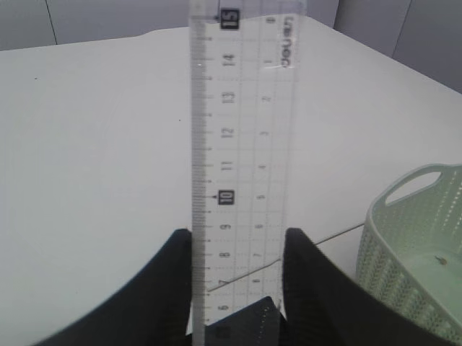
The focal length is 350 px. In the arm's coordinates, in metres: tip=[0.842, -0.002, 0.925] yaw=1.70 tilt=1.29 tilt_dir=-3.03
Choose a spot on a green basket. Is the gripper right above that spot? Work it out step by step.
Green basket: pixel (409, 256)
Where the gripper would land: (238, 254)
Error right in the picture ≈ 0.176 m
Error up in the picture ≈ 0.136 m
Picture right, in the arm's axes = (cos(yaw), sin(yaw)) = (cos(1.70), sin(1.70)) = (-0.129, 0.992)
Picture up, in the arm's axes = (-sin(yaw), cos(yaw)) = (-0.992, -0.129)
Move = error right · picture right + error up · picture up = 0.176 · (-0.129, 0.992) + 0.136 · (-0.992, -0.129) = (-0.158, 0.157) m
Goal = tip + move = (0.842, -0.002) + (-0.158, 0.157) = (0.684, 0.155) m
Distance to move = √((-0.158)² + 0.157²) = 0.223 m
Lined up (within 0.02 m)? 0.223 ≥ 0.02, so no
